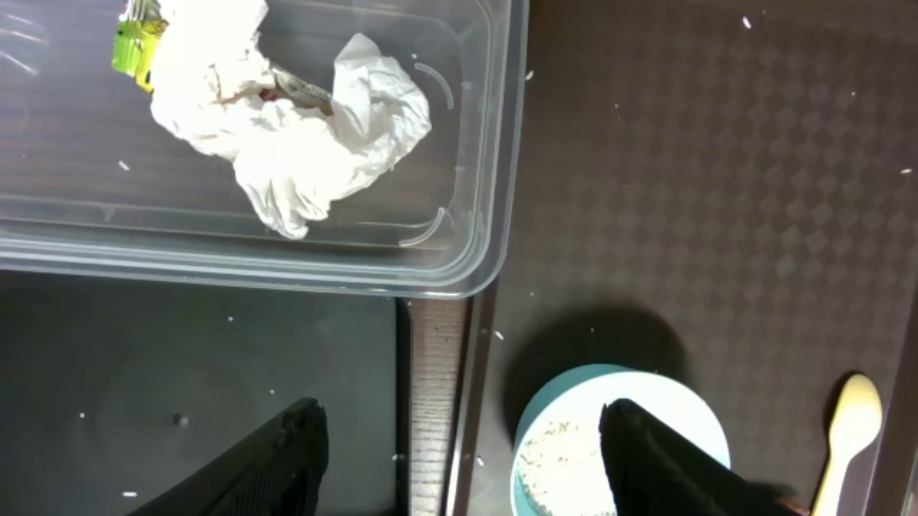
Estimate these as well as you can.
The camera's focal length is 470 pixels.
left or right from the fingertips to the brown tray near <689, 171>: right
distance, fingertips to the yellow-green wrapper near <136, 42>: 23.8 cm
gap fingertips the black tray near <158, 387>: 24.5 cm
fingertips → the crumpled white tissue near <300, 122>: 15.3 cm
fingers to the brown tray near <689, 171> forward along the gripper's pointing direction: 20.1 cm
